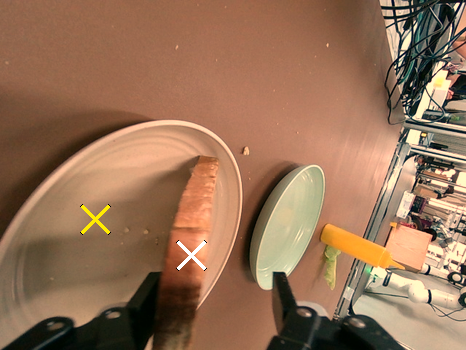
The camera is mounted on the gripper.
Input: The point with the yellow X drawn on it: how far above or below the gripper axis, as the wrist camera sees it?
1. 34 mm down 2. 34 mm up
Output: 2
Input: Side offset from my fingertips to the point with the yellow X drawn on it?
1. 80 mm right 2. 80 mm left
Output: 2
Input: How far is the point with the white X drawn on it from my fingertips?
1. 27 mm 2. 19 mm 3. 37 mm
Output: 3
